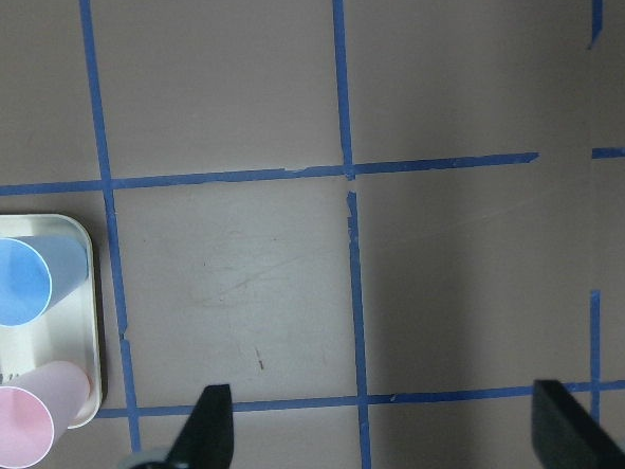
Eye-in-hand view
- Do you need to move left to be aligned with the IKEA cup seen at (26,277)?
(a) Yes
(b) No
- (a) Yes
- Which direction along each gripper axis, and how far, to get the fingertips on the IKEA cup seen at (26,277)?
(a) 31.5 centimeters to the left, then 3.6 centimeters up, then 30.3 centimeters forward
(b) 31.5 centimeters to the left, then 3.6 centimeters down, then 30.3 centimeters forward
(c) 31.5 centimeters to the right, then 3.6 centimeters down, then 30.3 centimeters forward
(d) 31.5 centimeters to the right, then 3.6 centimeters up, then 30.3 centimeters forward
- (b) 31.5 centimeters to the left, then 3.6 centimeters down, then 30.3 centimeters forward
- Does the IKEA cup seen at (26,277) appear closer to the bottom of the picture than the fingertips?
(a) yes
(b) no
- (b) no
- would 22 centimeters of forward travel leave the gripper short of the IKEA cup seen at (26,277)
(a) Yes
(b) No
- (a) Yes
